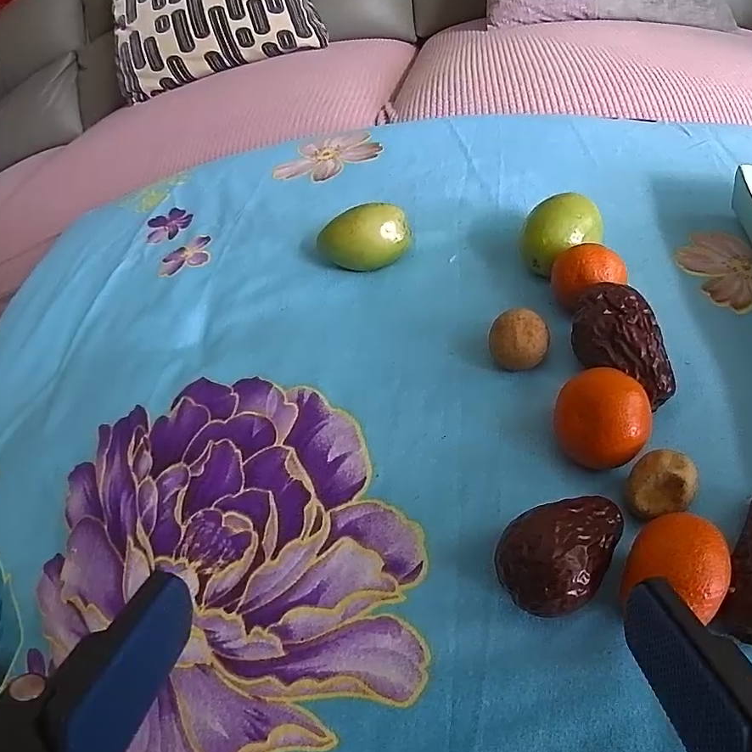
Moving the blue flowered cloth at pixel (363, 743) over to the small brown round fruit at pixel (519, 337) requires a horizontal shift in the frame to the right.
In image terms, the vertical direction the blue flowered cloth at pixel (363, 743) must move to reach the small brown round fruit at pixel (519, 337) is up.
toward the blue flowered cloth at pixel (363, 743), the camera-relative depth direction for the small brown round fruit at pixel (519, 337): closer
